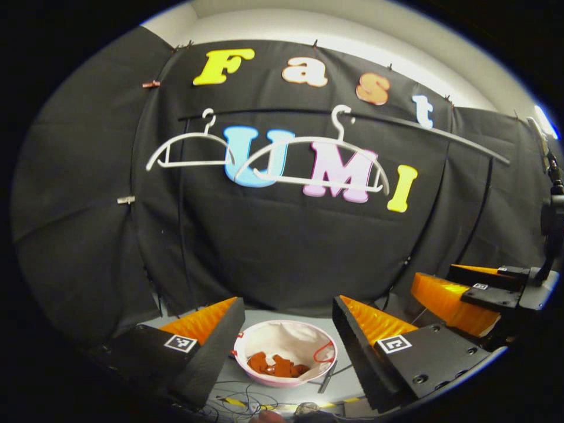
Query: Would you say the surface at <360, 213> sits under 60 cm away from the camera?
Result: No.
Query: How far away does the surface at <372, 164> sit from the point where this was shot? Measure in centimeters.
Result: 85.8
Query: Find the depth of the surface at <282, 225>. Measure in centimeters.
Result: 95.6
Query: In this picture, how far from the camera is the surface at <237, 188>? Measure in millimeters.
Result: 893
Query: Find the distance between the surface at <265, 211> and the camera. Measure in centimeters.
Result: 93.2
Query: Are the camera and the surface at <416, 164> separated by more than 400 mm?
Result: Yes.
